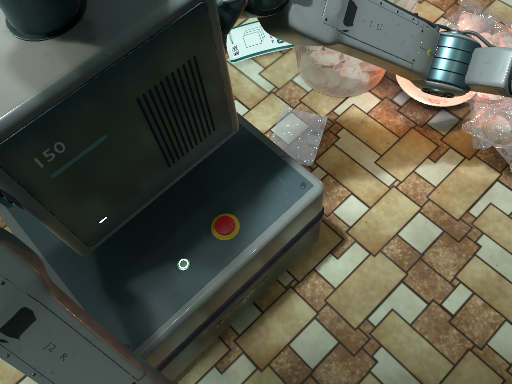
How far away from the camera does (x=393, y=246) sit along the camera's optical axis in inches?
39.72

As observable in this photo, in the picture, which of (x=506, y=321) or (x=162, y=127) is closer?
(x=162, y=127)

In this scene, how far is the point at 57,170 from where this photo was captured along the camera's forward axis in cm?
48.8

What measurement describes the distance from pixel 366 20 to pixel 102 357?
0.566 meters

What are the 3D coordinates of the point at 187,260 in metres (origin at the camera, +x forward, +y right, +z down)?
(0.754, -0.109, 0.109)

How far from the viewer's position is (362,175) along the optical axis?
1.093 m

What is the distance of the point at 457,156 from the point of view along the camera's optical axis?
1.096 m

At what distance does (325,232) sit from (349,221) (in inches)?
2.34

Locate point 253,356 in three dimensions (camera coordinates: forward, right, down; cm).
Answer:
(92.9, -0.5, 32.4)

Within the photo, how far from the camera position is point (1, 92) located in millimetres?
423

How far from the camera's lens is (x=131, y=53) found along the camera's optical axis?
45.8cm

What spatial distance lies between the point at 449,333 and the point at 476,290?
0.108m

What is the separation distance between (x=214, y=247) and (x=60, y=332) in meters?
0.294

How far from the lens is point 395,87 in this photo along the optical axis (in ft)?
3.941

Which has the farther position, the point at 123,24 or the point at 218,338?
the point at 218,338

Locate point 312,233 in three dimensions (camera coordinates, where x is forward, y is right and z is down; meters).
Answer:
(0.923, 0.111, 0.081)

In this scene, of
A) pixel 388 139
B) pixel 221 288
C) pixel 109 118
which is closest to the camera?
pixel 109 118

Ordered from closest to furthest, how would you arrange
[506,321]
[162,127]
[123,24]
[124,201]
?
[123,24]
[162,127]
[124,201]
[506,321]

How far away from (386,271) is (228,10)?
25.78 inches

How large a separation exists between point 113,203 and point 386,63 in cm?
46.3

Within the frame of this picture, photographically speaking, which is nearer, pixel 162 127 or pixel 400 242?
pixel 162 127

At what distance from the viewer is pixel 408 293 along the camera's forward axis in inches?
37.82

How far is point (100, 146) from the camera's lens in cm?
51.1
